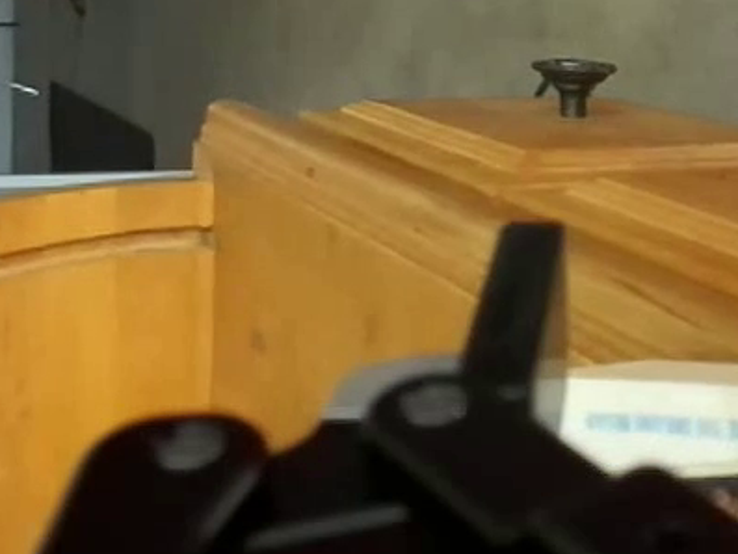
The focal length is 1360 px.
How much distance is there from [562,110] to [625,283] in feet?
0.75

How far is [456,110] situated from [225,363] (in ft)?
0.40

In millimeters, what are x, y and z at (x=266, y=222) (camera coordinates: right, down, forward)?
(-32, -18, 461)

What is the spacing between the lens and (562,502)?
97mm

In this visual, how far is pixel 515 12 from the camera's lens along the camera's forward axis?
2.02 m

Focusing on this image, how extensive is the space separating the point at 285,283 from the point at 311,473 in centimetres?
32.8

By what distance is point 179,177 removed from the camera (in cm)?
52.9

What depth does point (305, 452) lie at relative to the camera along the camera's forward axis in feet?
0.40

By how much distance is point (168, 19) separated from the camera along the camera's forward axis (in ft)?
14.16

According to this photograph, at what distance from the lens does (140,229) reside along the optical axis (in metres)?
0.52

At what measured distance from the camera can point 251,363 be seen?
487 mm

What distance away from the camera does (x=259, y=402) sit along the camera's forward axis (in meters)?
0.48

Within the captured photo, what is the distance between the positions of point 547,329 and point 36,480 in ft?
1.36

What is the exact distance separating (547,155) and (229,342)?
6.18 inches

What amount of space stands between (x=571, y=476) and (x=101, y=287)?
42.9cm

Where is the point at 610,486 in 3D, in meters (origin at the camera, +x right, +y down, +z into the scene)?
(0.017, 0.015, 0.097)

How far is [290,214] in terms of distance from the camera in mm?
435

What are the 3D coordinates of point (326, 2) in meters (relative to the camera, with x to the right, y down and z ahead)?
(-0.087, -0.567, 2.864)
